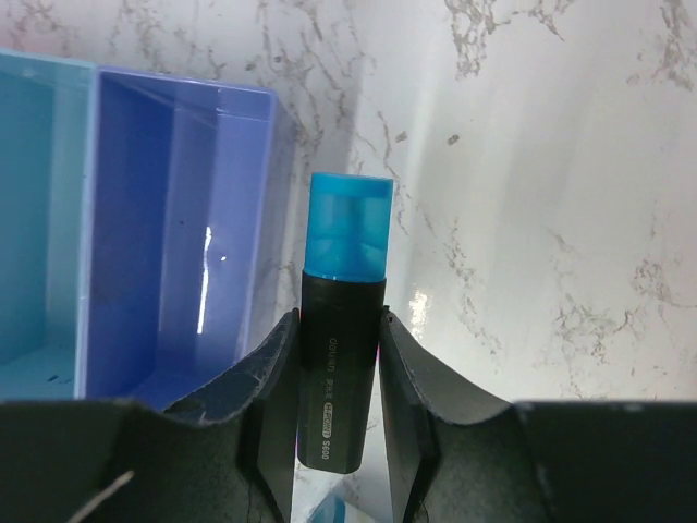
depth from camera for the blue-capped highlighter at <346, 234>
In mm, please.
about 123 millimeters
Depth estimate for the purple-blue bin at <175, 251>, please. In mm, please.
about 251 millimeters
Who's closer to the camera, the surface at <274, 427> or the surface at <463, 250>?
the surface at <274, 427>
What is the direct line distance between the surface at <645, 244> and the blue-capped highlighter at <346, 234>? In mm, please.
about 200 millimeters
